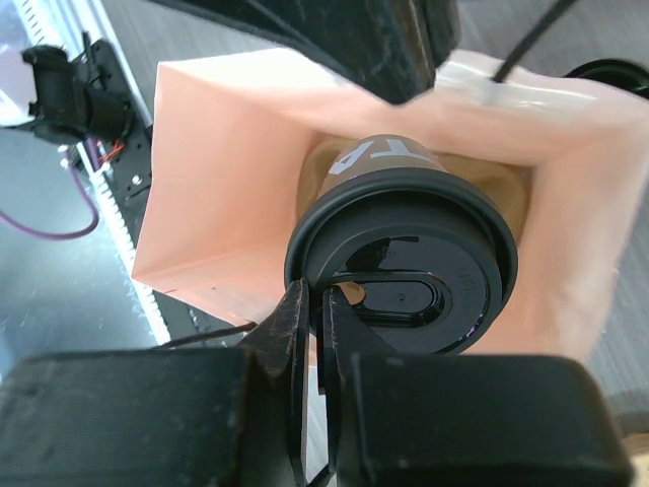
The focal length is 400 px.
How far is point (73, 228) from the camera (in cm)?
56.4
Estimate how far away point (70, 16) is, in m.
0.524
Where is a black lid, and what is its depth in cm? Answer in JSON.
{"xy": [413, 233], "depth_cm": 12.8}
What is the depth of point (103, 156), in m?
0.529
